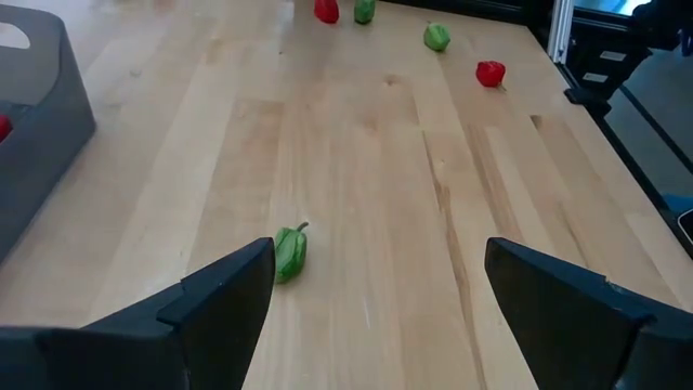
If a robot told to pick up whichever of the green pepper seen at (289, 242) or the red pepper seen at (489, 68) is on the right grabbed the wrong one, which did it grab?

The green pepper

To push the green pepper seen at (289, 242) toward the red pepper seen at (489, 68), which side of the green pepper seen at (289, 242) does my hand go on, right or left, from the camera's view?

Left

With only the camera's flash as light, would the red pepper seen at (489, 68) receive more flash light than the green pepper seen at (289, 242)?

No

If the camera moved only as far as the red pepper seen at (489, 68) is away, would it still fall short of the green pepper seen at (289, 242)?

No

